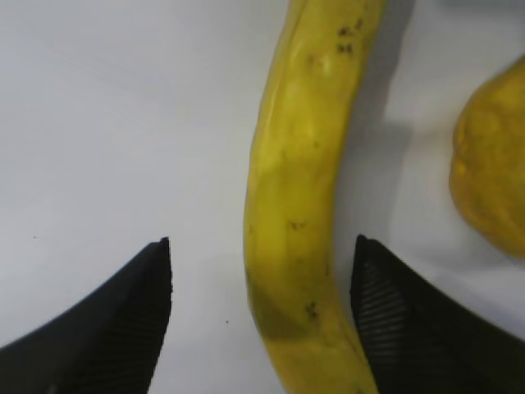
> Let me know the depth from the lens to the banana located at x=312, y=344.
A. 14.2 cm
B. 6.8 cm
A
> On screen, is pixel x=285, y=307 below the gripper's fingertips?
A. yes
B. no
A
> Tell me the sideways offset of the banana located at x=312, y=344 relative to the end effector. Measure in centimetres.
right: 1.8 cm
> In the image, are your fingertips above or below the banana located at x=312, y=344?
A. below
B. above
B
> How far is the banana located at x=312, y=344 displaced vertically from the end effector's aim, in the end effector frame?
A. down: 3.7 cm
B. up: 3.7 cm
A
